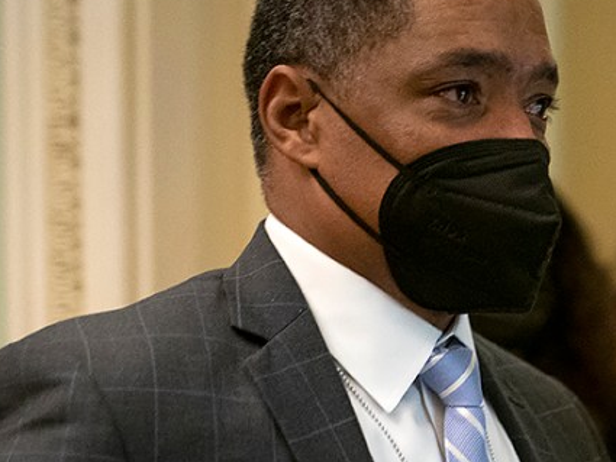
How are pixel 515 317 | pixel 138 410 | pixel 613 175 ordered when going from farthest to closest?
pixel 613 175 → pixel 515 317 → pixel 138 410

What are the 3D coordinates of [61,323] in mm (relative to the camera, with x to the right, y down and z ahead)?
(-238, 90, 1454)

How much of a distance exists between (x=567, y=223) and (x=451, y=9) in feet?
5.60

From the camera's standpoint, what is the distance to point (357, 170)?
61.1 inches

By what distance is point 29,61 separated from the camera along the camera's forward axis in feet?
10.8

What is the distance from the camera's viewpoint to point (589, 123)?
598cm

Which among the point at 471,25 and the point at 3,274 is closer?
the point at 471,25

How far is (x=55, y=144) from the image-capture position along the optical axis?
3280 millimetres

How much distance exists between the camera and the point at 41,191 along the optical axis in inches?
129

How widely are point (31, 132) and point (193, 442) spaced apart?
2022 mm

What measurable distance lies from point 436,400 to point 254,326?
213mm

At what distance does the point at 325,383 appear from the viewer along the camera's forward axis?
4.79 ft

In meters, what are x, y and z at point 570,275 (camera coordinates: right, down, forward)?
(0.55, 0.09, 3.10)

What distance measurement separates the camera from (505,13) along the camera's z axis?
1.52 meters

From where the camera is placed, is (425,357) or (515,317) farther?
(515,317)

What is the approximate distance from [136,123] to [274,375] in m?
1.92

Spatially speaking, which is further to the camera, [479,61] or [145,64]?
[145,64]

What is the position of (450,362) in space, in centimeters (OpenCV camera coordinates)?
(15, 14, 155)

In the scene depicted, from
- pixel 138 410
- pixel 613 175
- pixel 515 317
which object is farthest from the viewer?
pixel 613 175

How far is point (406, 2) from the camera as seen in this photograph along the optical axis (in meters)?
1.53

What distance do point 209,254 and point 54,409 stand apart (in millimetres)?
2228

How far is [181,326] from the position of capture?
4.86 feet

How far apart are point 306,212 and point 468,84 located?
22 cm
